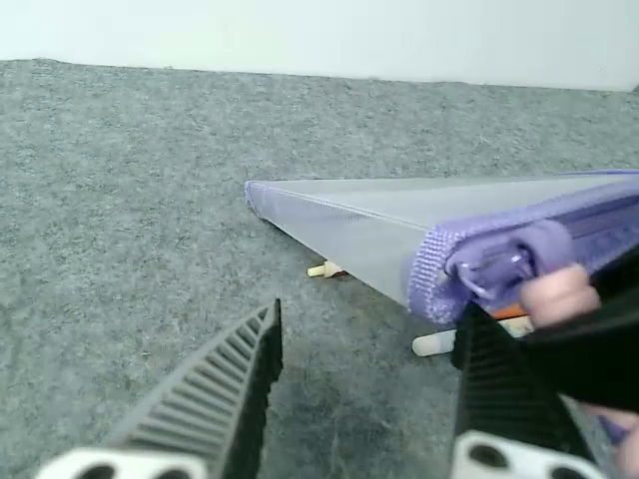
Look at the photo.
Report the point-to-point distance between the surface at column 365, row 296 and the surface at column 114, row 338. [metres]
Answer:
0.148 metres
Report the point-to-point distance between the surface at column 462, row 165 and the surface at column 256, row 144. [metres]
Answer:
0.186 metres
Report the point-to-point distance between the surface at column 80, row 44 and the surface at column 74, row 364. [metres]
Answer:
0.306 metres
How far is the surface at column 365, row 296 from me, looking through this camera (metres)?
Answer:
0.289 metres
